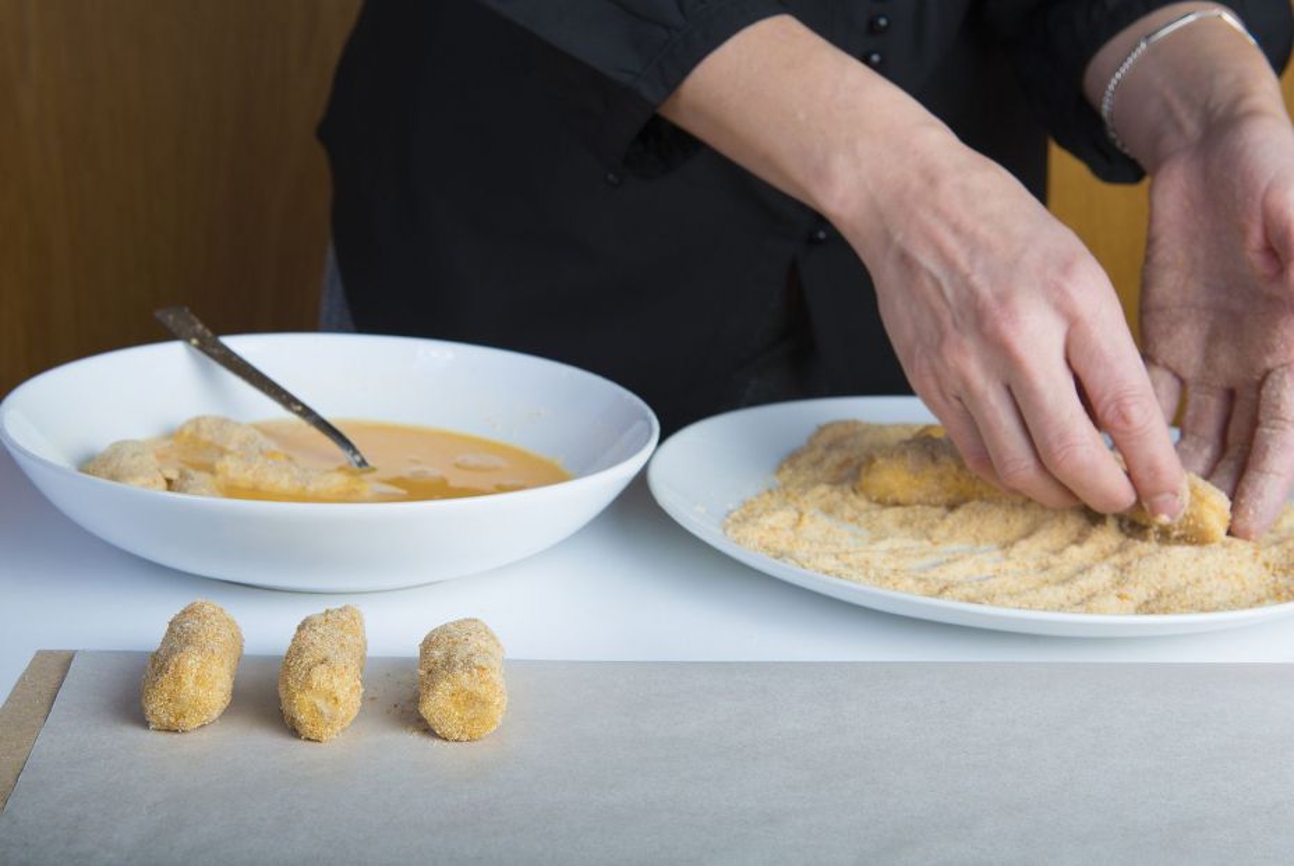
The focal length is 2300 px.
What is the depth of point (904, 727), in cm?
60.9
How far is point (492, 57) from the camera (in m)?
1.002
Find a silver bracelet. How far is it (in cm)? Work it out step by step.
Location: (1142, 50)
Opposite edges: (1100, 109), (1223, 9)
Span in the image = √((1223 - 1100)² + (109 - 9)²) = 159 px
Actual span ≈ 6.0 cm
Distance from the camera = focal length × actual span / span in the image = 2300 × 6.0 / 159 = 86.8 cm
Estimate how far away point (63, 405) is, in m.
0.728
